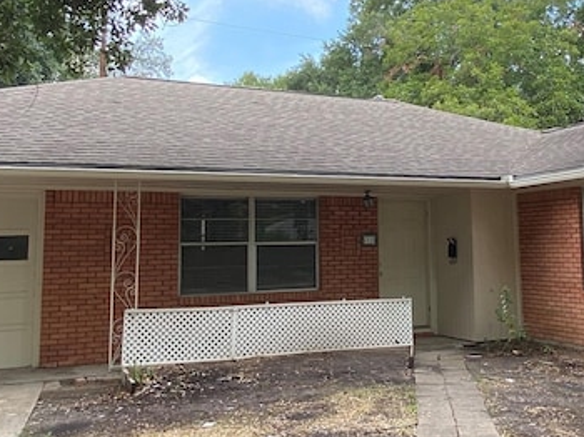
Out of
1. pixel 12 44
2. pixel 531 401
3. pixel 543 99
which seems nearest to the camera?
pixel 12 44

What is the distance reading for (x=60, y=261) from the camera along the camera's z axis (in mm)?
9040

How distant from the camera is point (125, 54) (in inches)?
201

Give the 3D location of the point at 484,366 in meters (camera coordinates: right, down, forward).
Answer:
(2.34, 1.79, 8.25)

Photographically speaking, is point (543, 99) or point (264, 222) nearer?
point (264, 222)

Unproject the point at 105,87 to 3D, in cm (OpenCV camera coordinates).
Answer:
(-288, -207, 1122)

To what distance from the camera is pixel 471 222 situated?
10.1m

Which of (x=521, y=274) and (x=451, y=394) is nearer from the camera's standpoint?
(x=451, y=394)

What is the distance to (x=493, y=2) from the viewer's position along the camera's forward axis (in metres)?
26.8

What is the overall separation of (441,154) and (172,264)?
425cm

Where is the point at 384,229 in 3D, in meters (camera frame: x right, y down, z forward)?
(1.47, 0.17, 10.85)

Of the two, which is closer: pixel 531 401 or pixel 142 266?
pixel 531 401

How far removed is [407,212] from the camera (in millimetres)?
11056

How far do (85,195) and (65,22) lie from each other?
4.46 metres

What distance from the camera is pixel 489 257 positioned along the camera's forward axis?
10.2 meters

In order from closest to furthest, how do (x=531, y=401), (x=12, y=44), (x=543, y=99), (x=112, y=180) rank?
1. (x=12, y=44)
2. (x=531, y=401)
3. (x=112, y=180)
4. (x=543, y=99)

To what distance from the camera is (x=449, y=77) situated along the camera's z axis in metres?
25.4

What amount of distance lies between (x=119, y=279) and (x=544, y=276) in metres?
5.84

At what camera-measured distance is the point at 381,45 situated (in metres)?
30.9

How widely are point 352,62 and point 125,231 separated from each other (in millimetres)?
24545

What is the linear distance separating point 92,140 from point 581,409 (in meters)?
6.22

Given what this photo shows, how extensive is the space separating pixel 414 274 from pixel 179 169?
4.60 m

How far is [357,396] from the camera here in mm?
6939
